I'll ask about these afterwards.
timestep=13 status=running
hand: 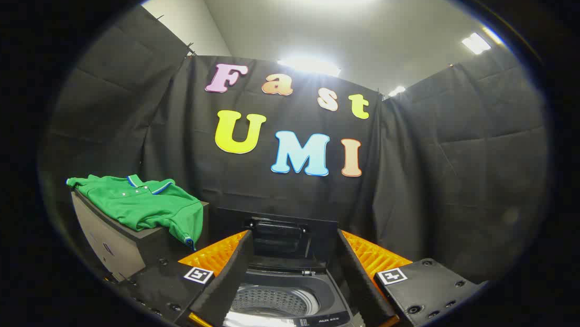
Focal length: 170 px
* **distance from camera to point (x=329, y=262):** 46.8 cm
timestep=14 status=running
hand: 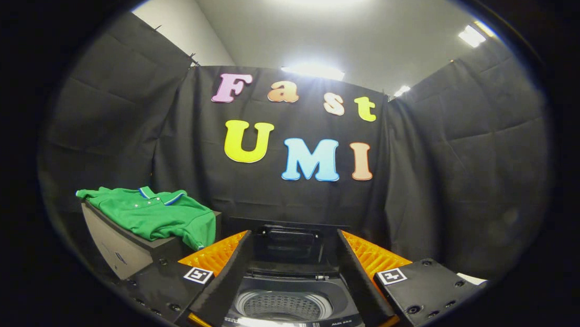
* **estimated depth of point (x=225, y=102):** 113.3 cm
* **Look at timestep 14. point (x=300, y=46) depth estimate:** 210.0 cm
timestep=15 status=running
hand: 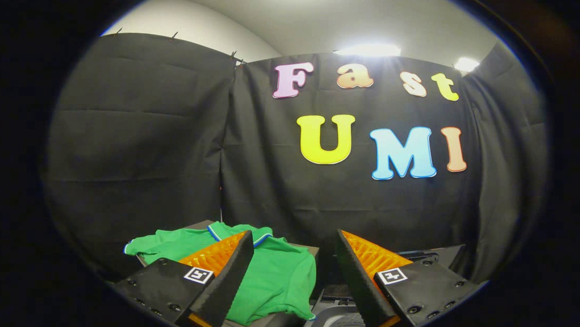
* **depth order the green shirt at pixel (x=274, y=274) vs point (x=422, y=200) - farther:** point (x=422, y=200)
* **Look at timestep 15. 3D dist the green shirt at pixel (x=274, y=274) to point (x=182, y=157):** 80.9 cm
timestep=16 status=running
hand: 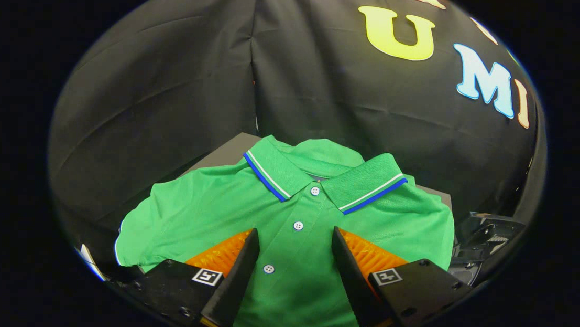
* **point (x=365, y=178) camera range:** 16.3 cm
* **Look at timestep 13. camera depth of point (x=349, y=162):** 113.1 cm
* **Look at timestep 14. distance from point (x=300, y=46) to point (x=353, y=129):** 205.9 cm
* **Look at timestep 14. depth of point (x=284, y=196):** 102.4 cm
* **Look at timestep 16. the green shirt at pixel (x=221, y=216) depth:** 16.2 cm
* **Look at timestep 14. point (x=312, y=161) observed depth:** 108.1 cm
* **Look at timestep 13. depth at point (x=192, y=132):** 97.3 cm
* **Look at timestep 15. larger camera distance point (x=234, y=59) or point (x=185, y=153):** point (x=234, y=59)
